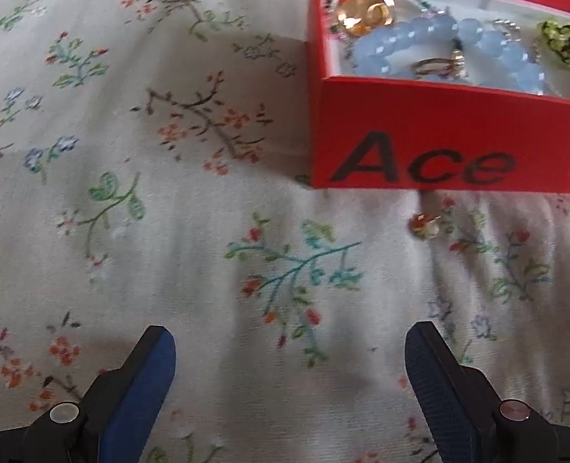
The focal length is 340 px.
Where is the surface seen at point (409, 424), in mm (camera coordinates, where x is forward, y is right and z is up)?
(115, 39, -62)

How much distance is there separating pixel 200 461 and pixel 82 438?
48 mm

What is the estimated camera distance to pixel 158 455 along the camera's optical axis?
0.10 metres

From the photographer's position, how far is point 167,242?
0.451ft

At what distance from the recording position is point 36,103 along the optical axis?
0.515 ft

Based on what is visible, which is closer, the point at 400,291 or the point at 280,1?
the point at 400,291

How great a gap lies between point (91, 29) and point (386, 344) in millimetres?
209

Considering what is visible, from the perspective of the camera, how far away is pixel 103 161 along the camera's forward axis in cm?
14.4

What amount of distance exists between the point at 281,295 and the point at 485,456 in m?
0.08

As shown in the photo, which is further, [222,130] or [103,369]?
[222,130]

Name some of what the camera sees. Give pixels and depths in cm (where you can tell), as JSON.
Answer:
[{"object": "blue bead bracelet", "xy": [447, 34]}, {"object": "red box", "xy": [503, 172], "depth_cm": 14.4}, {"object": "earring", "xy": [425, 225], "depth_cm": 15.1}]

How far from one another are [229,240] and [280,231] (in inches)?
0.72

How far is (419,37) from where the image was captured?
0.15m

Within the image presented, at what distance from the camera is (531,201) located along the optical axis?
0.495 feet

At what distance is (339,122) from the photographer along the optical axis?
12.3cm

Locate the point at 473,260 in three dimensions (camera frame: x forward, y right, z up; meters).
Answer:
(0.144, 0.072, -0.012)

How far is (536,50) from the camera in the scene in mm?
149
